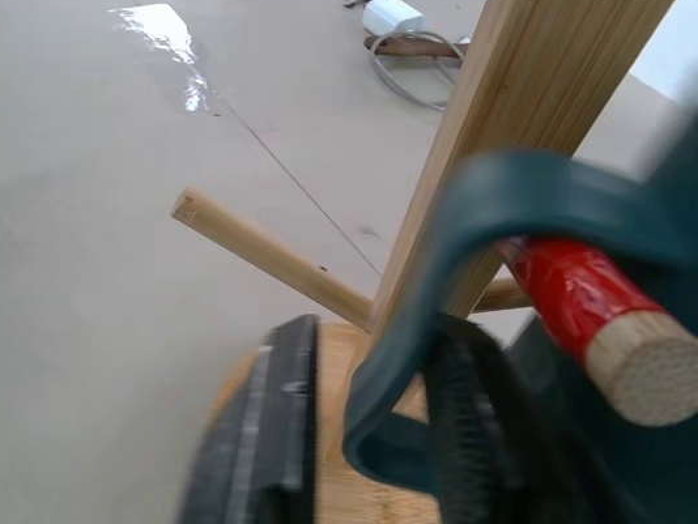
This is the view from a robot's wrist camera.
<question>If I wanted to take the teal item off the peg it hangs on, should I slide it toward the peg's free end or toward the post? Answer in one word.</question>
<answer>End</answer>
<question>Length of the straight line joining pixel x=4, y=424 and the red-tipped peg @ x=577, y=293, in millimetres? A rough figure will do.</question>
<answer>238</answer>
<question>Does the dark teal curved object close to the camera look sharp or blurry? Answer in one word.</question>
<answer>Blurry</answer>
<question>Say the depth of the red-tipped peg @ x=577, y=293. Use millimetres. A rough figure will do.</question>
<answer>64</answer>
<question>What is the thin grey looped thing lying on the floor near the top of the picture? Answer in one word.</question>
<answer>Cable</answer>
